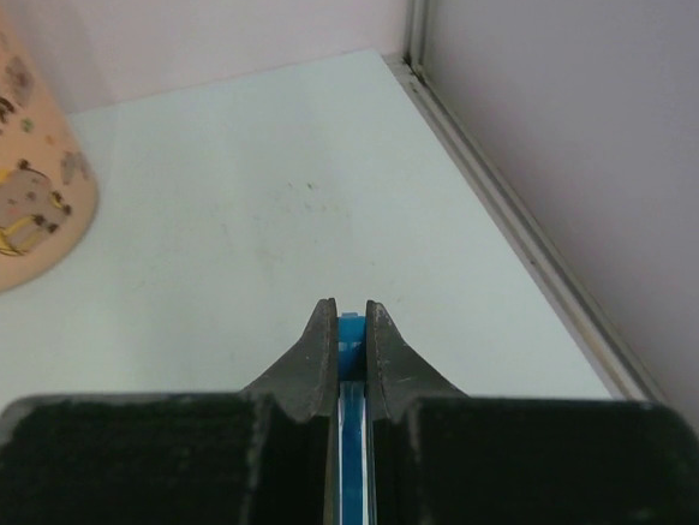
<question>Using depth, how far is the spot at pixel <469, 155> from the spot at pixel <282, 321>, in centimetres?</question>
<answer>32.2cm</answer>
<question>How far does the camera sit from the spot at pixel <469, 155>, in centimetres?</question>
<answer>58.7cm</answer>
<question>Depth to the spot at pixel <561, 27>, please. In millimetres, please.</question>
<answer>430mm</answer>
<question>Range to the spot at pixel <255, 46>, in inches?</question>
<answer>24.4in</answer>
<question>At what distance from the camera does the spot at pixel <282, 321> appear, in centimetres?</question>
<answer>43.6cm</answer>
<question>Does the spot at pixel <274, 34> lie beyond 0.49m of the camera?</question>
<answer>Yes</answer>
